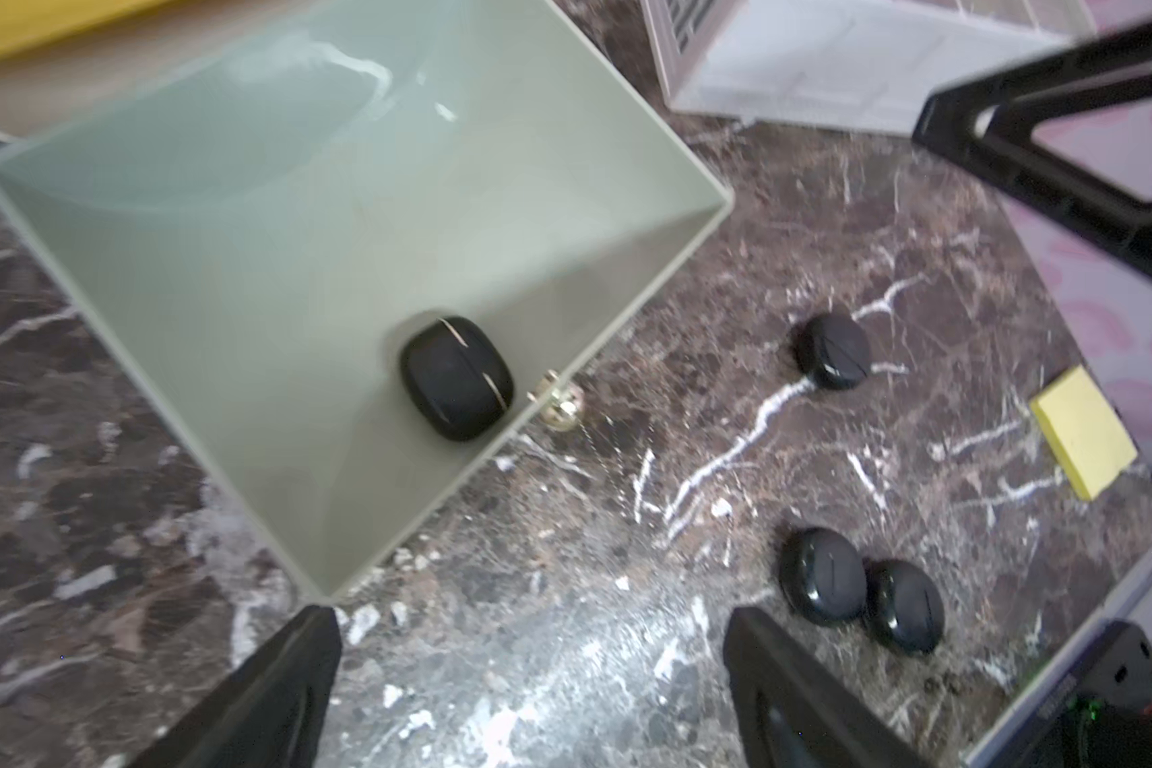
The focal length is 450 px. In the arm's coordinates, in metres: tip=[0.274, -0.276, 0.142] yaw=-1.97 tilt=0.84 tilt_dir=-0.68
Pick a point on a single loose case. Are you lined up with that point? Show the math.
Single loose case: pixel (832, 352)
Spot straight below the gripper: (451, 579)
Error right in the picture ≈ 0.230 m
Error up in the picture ≈ 0.120 m
Picture right, in the arm's axes = (cos(yaw), sin(yaw)) = (cos(-1.97), sin(-1.97)) = (-0.389, -0.921)
Picture up, in the arm's axes = (-sin(yaw), cos(yaw)) = (0.921, -0.389)
Move = error right · picture right + error up · picture up = 0.230 · (-0.389, -0.921) + 0.120 · (0.921, -0.389) = (0.021, -0.259) m
New position = tip + move = (0.274, -0.276) + (0.021, -0.259) = (0.295, -0.535) m
Distance to move = √(0.021² + (-0.259)²) = 0.260 m
Lined up (within 0.02 m)? 0.260 ≥ 0.02, so no
